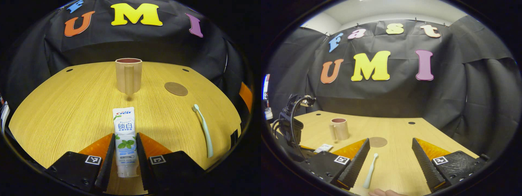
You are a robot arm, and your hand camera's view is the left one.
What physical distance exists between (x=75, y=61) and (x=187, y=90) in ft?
2.29

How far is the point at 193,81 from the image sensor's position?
0.32m

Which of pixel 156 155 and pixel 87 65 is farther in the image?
pixel 87 65

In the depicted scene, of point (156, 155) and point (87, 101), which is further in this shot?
point (87, 101)

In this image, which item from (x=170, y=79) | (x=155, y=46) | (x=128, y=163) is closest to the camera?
(x=128, y=163)

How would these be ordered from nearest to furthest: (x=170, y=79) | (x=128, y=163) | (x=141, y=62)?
(x=128, y=163) < (x=141, y=62) < (x=170, y=79)

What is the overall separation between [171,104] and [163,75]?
0.19 m

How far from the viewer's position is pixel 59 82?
313mm

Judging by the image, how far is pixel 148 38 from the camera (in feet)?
1.30

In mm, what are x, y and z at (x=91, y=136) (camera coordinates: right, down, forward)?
(-69, 78, 131)

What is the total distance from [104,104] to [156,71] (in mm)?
303

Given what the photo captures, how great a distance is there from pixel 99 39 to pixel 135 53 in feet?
0.83

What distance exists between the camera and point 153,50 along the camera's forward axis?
0.46 m

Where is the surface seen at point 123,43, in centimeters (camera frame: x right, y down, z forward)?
(-3.6, -37.2, 42.2)

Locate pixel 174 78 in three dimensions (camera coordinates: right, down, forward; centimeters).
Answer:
(19.0, -9.7, 33.2)

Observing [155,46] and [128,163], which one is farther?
[155,46]

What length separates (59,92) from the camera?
242mm

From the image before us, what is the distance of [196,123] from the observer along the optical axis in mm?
151

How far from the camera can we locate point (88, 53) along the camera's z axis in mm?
456

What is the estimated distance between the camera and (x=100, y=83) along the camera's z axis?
0.28 meters

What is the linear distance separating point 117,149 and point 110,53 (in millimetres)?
558

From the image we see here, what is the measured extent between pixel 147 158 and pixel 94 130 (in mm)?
112

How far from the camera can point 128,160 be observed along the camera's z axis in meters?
0.09
